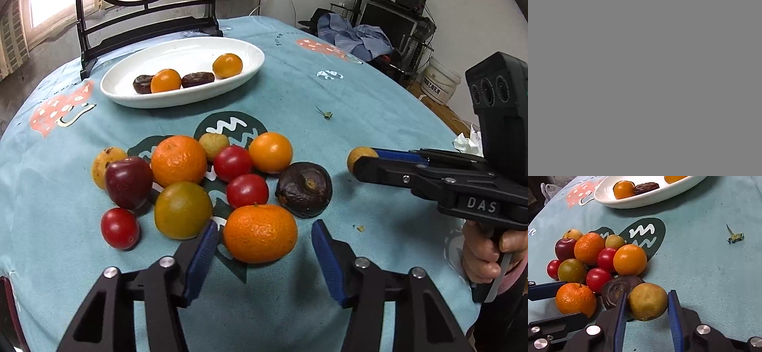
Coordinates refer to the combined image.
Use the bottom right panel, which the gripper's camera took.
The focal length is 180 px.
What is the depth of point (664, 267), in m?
0.186
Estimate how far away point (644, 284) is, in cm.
12.1
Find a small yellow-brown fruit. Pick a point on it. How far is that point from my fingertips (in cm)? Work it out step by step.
Where the fingertips would meet: at (650, 300), depth ≈ 12.9 cm
Small yellow-brown fruit: at (648, 304), depth ≈ 11.0 cm
Forward = object depth − fingertip depth = 11.0 − 12.9 = -1.9 cm
Right of the fingertips ≈ -0.1 cm
Down from the fingertips ≈ -0.3 cm
Distance = √(forward² + right² + down²) = √((-1.9)² + (-0.1)² + (-0.3)²) = 1.9 cm
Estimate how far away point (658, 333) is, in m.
0.139
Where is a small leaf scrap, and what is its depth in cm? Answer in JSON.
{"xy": [734, 236], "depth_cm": 16.9}
